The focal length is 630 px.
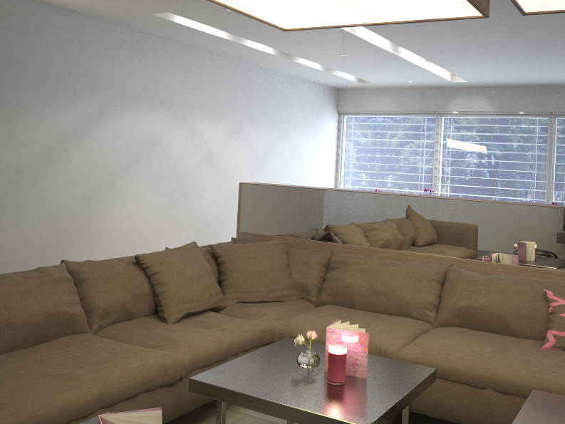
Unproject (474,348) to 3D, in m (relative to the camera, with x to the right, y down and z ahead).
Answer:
(0.84, 0.59, 2.80)

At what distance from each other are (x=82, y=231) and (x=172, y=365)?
13.9ft

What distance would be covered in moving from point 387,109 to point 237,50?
3713mm

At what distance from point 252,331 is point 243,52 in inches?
211

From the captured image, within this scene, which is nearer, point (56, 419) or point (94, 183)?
point (56, 419)

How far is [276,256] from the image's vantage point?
3588 millimetres

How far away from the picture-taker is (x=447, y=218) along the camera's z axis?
3.50 metres

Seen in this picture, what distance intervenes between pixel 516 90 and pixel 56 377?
8.69m

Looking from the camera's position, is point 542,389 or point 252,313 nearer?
point 542,389

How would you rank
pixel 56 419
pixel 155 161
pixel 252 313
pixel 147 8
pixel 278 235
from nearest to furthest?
1. pixel 56 419
2. pixel 252 313
3. pixel 278 235
4. pixel 147 8
5. pixel 155 161

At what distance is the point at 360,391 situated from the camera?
2.17m

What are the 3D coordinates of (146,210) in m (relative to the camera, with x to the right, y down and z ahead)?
(-1.52, -0.02, 7.14)

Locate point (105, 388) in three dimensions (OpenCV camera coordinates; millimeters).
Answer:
(-601, 592, 2239)

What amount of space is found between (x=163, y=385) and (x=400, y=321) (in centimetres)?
126

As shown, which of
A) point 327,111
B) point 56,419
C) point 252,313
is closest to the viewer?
point 56,419

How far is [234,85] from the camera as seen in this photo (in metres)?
8.31

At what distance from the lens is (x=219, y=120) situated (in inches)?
320

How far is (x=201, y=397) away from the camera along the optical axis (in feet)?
8.88

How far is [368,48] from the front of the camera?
699 centimetres

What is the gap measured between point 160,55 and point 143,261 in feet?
14.9

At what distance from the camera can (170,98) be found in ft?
23.9

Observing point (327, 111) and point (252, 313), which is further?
point (327, 111)

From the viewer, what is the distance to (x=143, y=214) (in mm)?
7111
